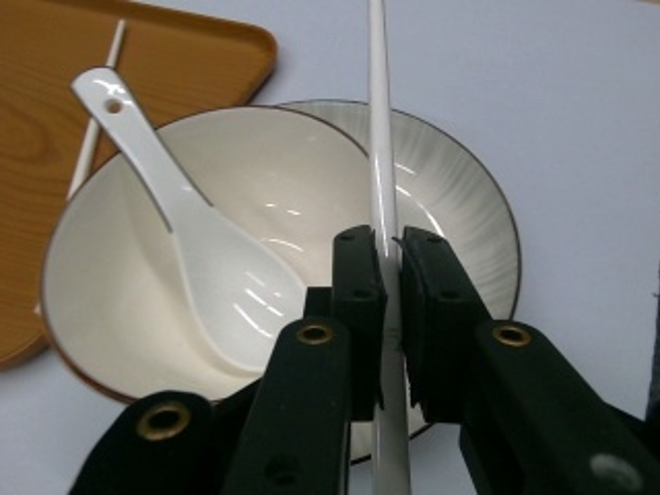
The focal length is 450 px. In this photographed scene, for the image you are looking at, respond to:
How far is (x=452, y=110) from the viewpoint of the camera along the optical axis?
0.271 metres

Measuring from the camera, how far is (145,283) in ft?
0.614

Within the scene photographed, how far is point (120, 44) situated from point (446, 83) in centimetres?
24.0

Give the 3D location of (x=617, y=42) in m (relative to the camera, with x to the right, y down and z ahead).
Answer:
(0.195, -0.139, 0.293)

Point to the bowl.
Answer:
[106,279]

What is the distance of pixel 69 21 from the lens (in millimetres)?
359

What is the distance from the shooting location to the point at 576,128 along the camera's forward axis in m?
0.254

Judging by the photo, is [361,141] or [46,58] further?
[46,58]

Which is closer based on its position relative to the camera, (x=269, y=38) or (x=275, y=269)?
(x=275, y=269)

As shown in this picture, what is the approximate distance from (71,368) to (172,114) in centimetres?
20.3

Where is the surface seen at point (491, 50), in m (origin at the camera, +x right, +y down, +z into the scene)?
(0.110, -0.134, 0.299)

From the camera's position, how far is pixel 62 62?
0.330 meters

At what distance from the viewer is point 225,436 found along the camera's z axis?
6.4 centimetres

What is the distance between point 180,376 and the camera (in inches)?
6.62

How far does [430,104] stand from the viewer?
0.276 meters

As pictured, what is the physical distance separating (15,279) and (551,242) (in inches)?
10.57

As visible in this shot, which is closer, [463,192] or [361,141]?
[463,192]

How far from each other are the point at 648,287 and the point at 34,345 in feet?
0.912
